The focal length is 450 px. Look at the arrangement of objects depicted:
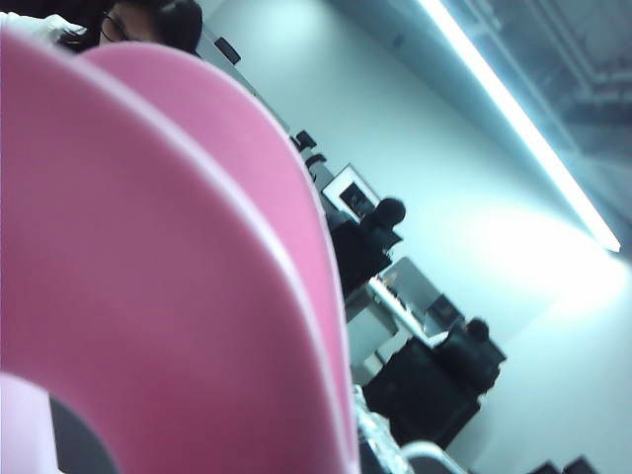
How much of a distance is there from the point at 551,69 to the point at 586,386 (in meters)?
2.91

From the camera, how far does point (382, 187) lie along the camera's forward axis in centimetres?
519.6

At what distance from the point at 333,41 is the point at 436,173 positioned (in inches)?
81.17

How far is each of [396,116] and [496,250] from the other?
1925mm

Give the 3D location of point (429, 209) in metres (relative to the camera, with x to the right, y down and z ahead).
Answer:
(1.223, -0.294, 5.114)

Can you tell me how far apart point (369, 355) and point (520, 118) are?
294.9 centimetres

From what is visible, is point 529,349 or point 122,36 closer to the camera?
point 122,36

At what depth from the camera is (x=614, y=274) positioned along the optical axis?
4.62 m

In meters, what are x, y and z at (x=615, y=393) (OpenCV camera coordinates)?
(2.440, 1.310, 3.731)

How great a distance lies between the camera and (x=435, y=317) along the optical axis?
4.85 m

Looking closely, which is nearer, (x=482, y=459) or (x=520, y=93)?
(x=482, y=459)

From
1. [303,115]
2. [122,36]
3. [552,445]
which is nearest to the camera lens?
[122,36]

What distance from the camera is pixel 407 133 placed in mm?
5281

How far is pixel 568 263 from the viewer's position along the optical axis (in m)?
4.94

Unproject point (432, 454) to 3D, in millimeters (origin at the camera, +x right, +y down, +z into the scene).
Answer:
(129, 257, 529)

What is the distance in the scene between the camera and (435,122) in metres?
5.28

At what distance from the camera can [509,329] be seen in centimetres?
485.1

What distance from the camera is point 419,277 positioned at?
195.32 inches

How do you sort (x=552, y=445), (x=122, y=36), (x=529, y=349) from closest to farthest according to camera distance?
1. (x=122, y=36)
2. (x=552, y=445)
3. (x=529, y=349)

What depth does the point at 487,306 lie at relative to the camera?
16.066 feet

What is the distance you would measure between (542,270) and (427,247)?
1.26 metres

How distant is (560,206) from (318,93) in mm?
3068

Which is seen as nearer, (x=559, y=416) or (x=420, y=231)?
(x=559, y=416)
